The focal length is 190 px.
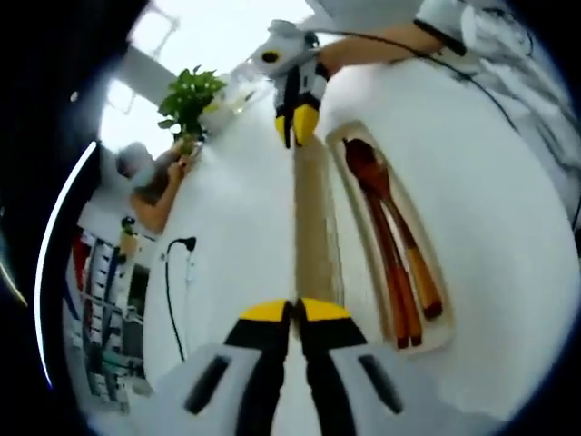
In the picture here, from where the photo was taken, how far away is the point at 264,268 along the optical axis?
0.23m

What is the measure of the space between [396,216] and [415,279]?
0.06m

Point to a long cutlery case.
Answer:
[349,195]

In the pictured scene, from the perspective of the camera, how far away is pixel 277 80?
0.24m

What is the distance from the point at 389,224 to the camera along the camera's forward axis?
0.15 metres

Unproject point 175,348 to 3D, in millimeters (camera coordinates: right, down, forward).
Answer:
(-277, 304, 293)

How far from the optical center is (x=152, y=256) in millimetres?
2002

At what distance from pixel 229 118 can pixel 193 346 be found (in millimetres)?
825

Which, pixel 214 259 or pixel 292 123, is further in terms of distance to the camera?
pixel 214 259

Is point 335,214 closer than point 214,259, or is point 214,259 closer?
point 335,214

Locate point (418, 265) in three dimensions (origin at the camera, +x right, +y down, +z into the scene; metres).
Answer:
(0.095, 0.038, 0.121)

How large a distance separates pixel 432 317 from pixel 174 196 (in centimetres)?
103.5

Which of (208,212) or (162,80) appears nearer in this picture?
(208,212)

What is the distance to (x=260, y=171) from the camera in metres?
0.33

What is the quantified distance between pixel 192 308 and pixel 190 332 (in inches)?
2.09

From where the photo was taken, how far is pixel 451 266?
0.342 ft

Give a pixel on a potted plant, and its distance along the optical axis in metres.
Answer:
(189,97), 0.628 metres

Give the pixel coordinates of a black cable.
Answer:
[168, 291]

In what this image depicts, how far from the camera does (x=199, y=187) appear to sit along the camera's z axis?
56.2 centimetres

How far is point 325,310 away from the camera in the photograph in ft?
0.30
